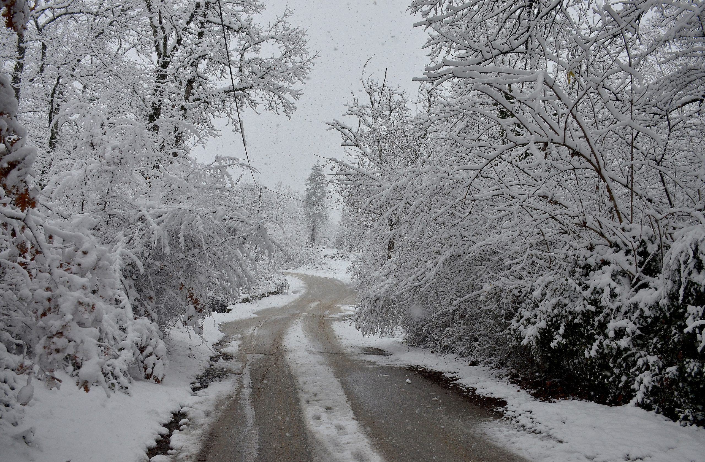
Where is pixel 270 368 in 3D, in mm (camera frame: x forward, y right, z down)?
(7840, -1788, 2989)

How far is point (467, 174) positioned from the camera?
6.40 metres

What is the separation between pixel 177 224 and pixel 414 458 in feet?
15.9

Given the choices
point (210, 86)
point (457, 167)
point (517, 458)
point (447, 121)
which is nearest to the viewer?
point (517, 458)

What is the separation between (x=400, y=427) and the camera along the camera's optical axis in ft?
15.8

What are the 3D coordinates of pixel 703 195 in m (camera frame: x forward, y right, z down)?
(4.14, 4.05, -0.41)

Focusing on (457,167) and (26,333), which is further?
(457,167)

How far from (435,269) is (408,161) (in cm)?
448

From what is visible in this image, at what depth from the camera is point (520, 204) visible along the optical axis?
4926 mm

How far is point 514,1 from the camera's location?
4.38 meters

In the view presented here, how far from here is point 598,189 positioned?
15.3 feet

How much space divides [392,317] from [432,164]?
16.5 ft

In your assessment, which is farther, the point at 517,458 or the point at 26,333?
the point at 517,458

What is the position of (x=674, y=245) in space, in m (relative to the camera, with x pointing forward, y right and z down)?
(3.91, 3.50, 0.16)

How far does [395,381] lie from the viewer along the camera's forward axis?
7094mm

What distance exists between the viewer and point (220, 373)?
7211 millimetres

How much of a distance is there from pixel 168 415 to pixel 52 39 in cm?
1001

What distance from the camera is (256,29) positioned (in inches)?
444

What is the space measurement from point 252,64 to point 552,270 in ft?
34.2

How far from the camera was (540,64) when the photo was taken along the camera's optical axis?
5.71 m

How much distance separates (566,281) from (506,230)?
1123 mm

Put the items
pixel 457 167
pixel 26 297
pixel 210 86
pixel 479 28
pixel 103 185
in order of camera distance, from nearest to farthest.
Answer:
pixel 26 297
pixel 457 167
pixel 103 185
pixel 479 28
pixel 210 86
